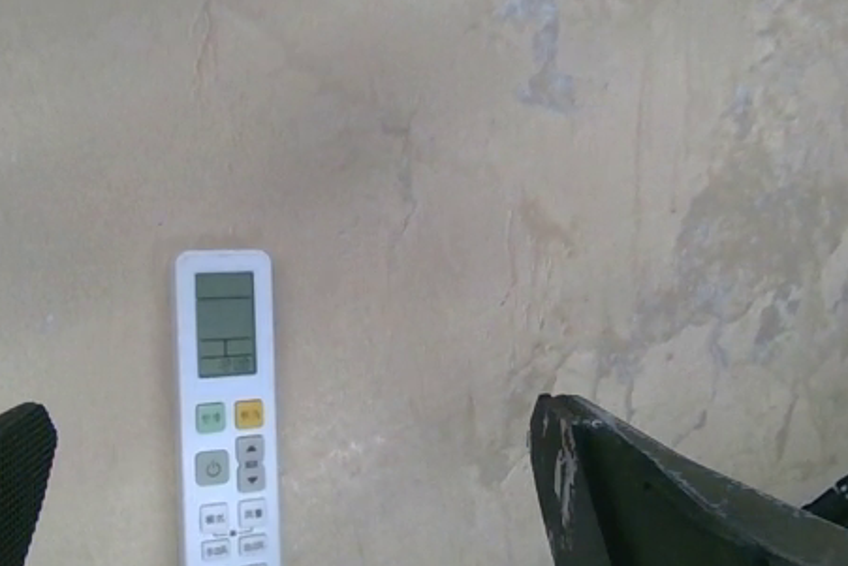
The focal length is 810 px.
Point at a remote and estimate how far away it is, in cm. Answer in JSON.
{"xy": [224, 279], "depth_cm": 29.2}
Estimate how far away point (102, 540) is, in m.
0.294
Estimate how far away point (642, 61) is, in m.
0.379
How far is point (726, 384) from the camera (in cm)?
39.5
